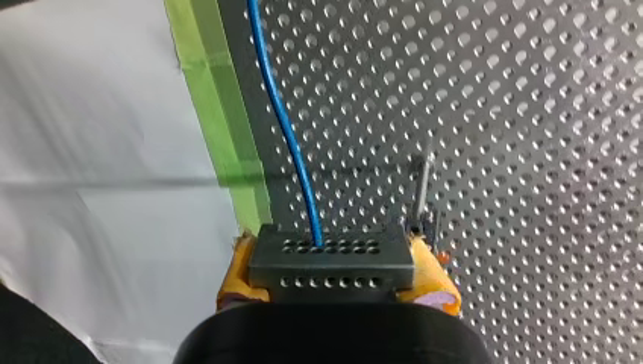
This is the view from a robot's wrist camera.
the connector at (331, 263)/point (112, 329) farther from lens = point (112, 329)
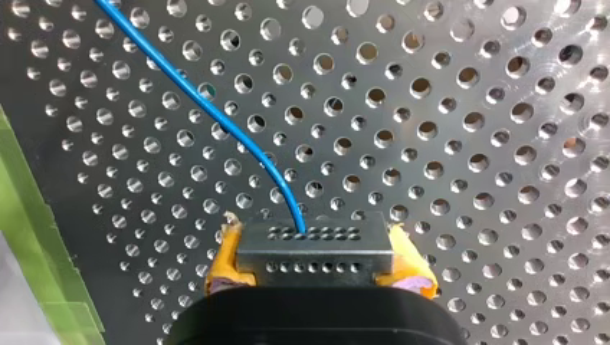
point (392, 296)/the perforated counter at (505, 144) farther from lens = perforated counter at (505, 144)
